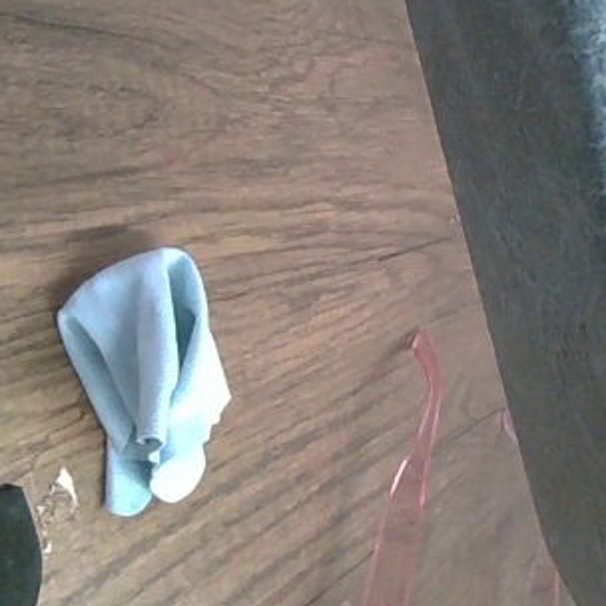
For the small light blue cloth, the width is 4cm.
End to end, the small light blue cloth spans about 8cm.
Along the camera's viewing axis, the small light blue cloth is 23cm out.
